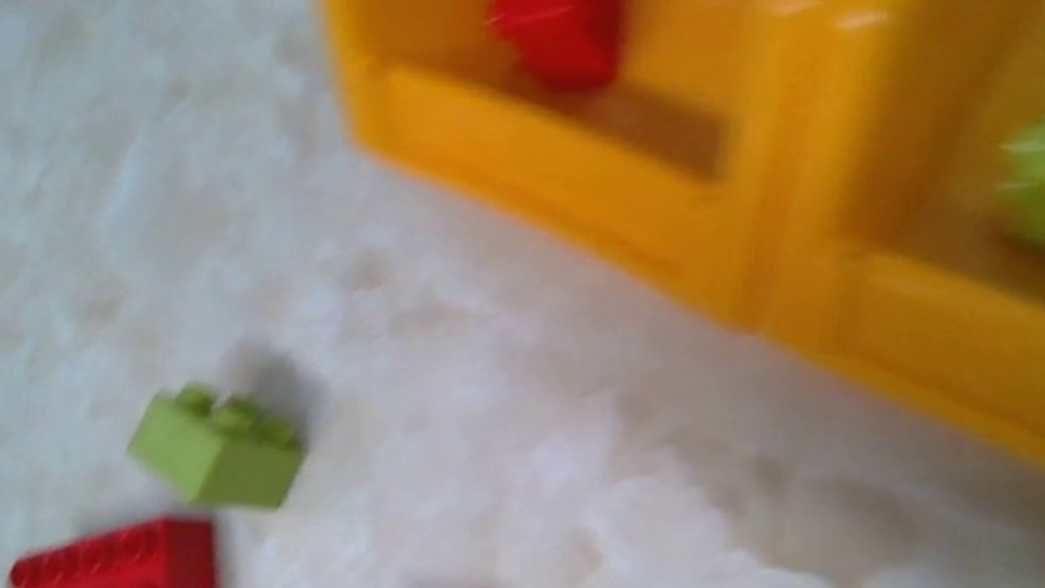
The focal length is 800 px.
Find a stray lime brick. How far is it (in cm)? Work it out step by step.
Location: (232, 452)
Endpoints: (147, 413), (287, 487)
Apparent size = sqrt((287 - 147)^2 + (487 - 413)^2) = 158 px
True size ≈ 4.2 cm
Depth = focal length * true size / apparent size = 800 * 4.2 / 158 = 21.3 cm
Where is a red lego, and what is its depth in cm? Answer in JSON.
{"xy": [137, 578], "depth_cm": 22.8}
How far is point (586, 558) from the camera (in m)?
0.20
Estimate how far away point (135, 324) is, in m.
0.28
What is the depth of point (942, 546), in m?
0.17
